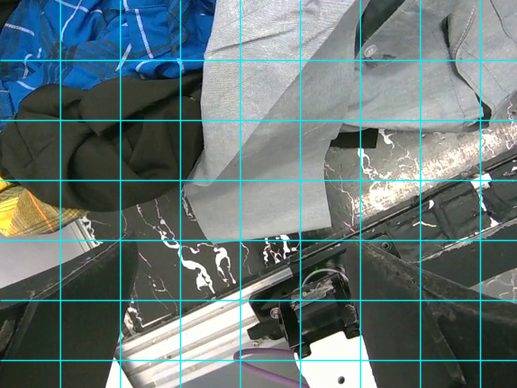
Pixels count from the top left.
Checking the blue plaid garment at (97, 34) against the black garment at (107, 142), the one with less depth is the black garment.
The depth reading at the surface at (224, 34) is 245 mm.
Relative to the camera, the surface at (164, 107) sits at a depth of 272 mm.
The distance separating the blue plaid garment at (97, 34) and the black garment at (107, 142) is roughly 157 mm.
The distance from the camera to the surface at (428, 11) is 267 mm.
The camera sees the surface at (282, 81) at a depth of 246 mm.
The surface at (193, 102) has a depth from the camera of 278 mm.
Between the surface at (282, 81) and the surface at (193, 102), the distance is 75 mm.
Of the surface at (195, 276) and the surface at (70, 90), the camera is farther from the surface at (195, 276).
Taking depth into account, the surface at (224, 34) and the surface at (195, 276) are 331 mm apart.
